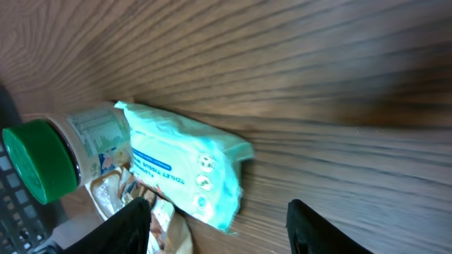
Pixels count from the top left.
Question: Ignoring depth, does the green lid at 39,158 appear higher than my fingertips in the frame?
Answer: Yes

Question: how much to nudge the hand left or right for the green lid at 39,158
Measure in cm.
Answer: left 12.8

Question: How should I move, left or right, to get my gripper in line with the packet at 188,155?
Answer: left

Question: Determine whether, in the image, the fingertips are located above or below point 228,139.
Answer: Below

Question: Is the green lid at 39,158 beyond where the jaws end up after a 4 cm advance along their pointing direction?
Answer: Yes

